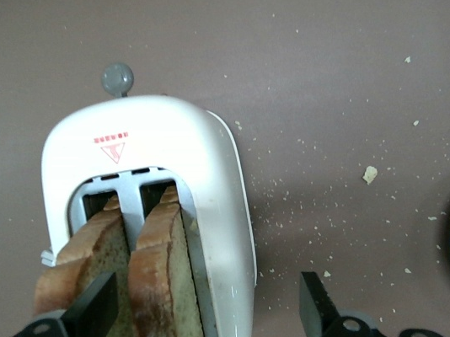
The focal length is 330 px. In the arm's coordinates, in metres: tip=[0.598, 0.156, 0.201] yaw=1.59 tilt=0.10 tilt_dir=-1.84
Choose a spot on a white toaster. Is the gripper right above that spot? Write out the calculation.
White toaster: pixel (211, 163)
Going straight down, the gripper lands at: (221, 244)
Error right in the image ~ -0.007 m
Error up in the image ~ 0.055 m
Image right, in the arm's axes = (cos(yaw), sin(yaw)) = (cos(1.59), sin(1.59)) = (-0.019, 1.000)
Image up, in the arm's axes = (-sin(yaw), cos(yaw)) = (-1.000, -0.019)
Move = error right * image right + error up * image up = -0.007 * (-0.019, 1.000) + 0.055 * (-1.000, -0.019) = (-0.055, -0.008) m
Goal = tip + move = (0.598, 0.156) + (-0.055, -0.008) = (0.543, 0.148) m
Length of the move = sqrt((-0.055)**2 + (-0.008)**2) = 0.056 m
Lined up (within 0.02 m)? 0.056 >= 0.02, so no
